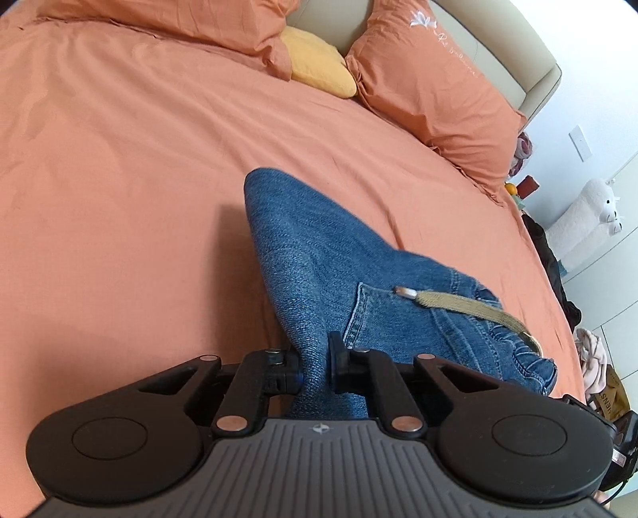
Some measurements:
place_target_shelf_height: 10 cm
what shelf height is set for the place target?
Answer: The place target shelf height is set to 10 cm.
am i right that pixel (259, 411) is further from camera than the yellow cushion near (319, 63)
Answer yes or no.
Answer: no
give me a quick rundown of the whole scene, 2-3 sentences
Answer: A black gripper is over a bed with orange bedding, and a folded pair of blue jeans with a light belt lies in front of it. Orange pillows and a small yellow cushion sit by the pale headboard. On the right there's a white wall and some assorted items beside the bed, including a white plush-looking thing.
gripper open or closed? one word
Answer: Open
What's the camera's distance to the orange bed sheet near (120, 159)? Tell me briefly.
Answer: Depth: 236 millimetres.
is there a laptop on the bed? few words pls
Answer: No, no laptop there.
